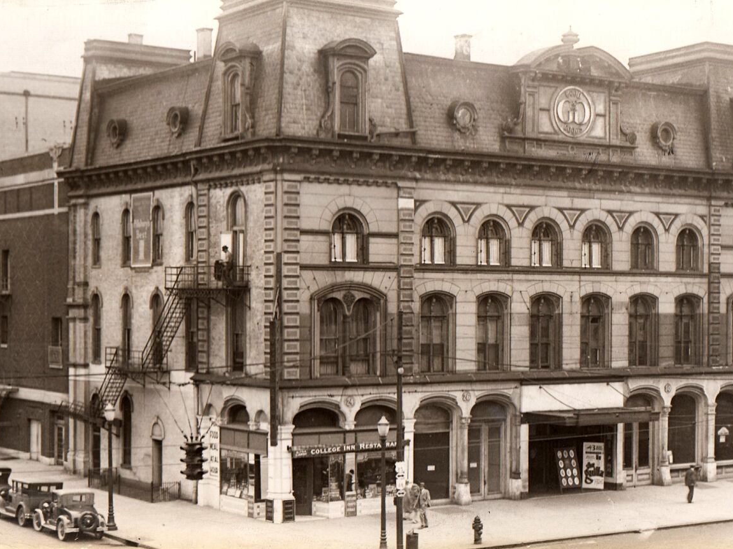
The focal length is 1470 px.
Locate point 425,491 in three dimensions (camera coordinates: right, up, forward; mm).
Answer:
(1598, -5859, 39796)

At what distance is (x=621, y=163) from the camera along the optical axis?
4525cm

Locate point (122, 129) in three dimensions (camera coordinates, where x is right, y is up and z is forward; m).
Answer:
(-7.29, 4.34, 44.00)

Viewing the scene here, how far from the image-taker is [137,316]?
4373 centimetres

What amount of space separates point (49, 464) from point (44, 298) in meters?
5.18

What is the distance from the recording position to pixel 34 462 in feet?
151

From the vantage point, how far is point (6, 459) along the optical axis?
150ft

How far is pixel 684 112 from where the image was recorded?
47.0 m

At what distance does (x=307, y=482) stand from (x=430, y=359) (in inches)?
209

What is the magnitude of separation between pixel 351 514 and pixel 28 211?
47.6 feet

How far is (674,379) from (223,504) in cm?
1518

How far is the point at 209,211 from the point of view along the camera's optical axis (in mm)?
41839

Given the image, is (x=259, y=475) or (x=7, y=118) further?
(x=7, y=118)

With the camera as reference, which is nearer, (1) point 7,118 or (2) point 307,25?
(2) point 307,25

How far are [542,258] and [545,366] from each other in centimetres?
330

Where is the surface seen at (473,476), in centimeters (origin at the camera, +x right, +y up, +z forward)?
(314, -593, 4337)

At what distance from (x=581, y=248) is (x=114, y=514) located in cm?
1615

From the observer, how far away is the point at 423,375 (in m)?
42.2

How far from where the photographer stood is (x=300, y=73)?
3996cm

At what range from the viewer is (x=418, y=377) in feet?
138
